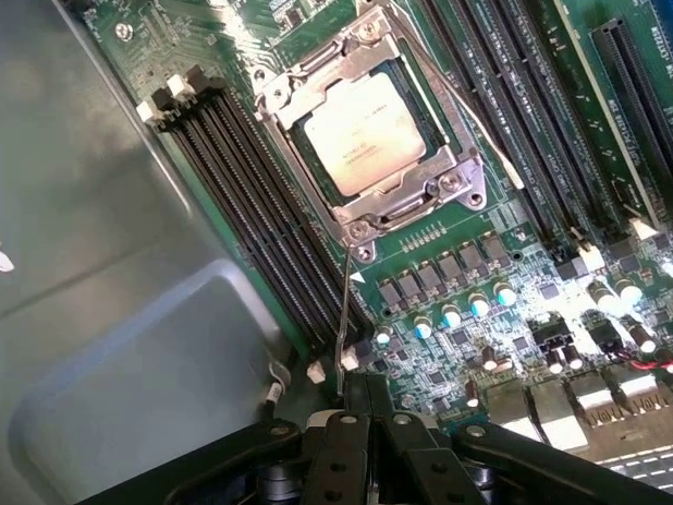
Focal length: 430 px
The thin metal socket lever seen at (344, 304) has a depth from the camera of 8.2 in.
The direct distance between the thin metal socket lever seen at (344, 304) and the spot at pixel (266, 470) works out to 4.7 in.
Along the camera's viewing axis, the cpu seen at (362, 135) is 7.2 in out.
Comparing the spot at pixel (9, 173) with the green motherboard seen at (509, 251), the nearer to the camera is the spot at pixel (9, 173).
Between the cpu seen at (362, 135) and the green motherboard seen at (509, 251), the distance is 3.3 in.
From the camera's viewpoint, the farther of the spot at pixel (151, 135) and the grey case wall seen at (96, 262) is the spot at pixel (151, 135).
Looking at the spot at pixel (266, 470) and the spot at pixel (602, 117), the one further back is the spot at pixel (602, 117).
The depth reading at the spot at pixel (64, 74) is 7.2 in.
